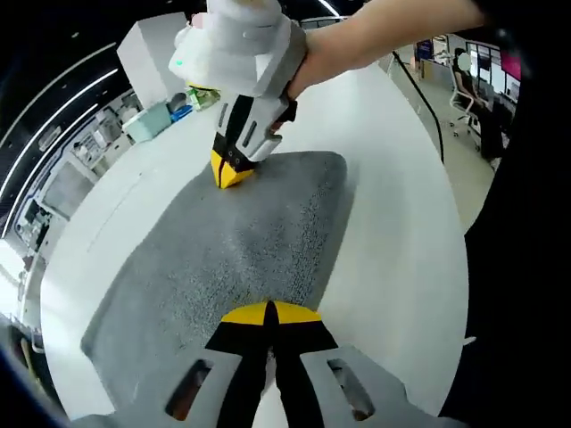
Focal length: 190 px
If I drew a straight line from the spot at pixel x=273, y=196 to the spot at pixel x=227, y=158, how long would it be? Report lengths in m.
0.063 m

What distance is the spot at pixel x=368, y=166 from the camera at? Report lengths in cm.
19.5 cm

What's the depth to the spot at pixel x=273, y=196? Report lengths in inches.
6.8 in

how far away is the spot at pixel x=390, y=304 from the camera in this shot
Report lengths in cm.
10.5 cm

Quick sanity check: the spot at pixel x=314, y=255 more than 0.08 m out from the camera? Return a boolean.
true

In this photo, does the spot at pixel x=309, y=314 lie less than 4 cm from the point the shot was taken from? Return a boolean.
false

